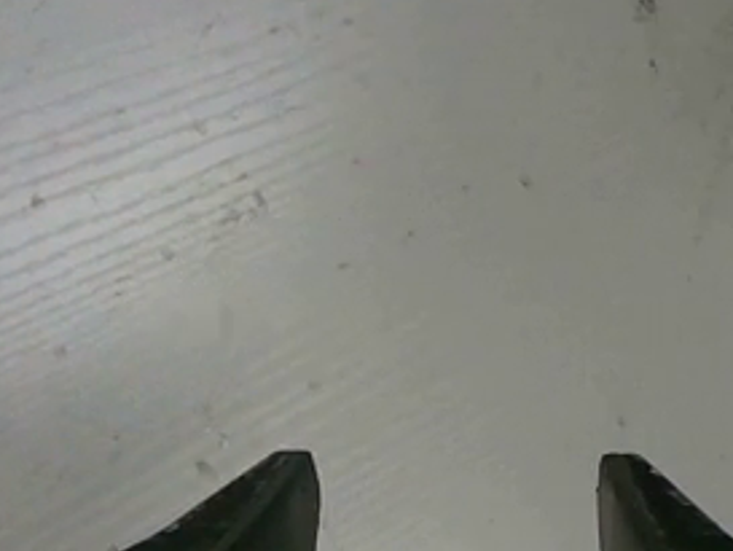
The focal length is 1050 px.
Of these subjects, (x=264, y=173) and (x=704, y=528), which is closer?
(x=704, y=528)

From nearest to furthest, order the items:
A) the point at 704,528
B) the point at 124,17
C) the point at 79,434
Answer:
the point at 704,528, the point at 79,434, the point at 124,17

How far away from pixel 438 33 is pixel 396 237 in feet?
0.173

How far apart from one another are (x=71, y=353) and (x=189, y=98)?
5.9 cm

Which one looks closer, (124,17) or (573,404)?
(124,17)

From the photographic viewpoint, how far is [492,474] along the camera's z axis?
0.771ft

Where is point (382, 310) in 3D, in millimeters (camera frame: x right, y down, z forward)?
(4, 8, 232)

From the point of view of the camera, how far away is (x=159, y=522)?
0.203 meters

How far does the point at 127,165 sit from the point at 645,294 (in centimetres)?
13.1

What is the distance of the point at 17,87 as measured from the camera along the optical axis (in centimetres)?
21.1

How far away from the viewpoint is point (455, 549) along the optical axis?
22.7 centimetres

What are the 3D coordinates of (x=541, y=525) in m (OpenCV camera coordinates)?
(0.041, 0.058, 0.237)

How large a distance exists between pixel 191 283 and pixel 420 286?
52 millimetres

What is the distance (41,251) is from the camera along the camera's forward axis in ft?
0.675

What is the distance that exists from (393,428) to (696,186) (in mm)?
114

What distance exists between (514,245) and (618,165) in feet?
0.136

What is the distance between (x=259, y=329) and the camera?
0.220 m

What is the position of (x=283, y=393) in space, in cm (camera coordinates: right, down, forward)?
(-1.7, 2.5, 21.9)

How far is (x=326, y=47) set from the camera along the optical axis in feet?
0.790

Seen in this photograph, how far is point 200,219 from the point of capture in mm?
220

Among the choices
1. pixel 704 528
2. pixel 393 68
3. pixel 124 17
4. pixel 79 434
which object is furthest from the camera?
pixel 393 68

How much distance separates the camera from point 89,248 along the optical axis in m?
0.210
